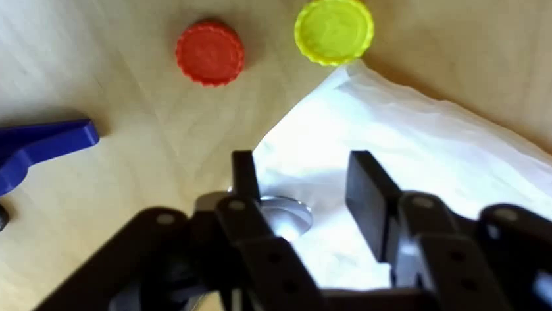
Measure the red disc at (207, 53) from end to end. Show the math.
Actual size ≈ 3.2 cm
Endpoints: (175, 53), (245, 53)
Size in pixels = 245 - 175 = 70 px
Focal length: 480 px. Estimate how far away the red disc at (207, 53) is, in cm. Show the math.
Distance = focal length * actual size / size in pixels = 480 * 3.2 / 70 = 21.9 cm
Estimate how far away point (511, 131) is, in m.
0.221
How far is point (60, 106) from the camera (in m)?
0.269
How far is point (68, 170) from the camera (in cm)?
30.3
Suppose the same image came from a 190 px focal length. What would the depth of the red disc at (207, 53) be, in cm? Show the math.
Distance = focal length * actual size / size in pixels = 190 * 3.2 / 70 = 8.7 cm
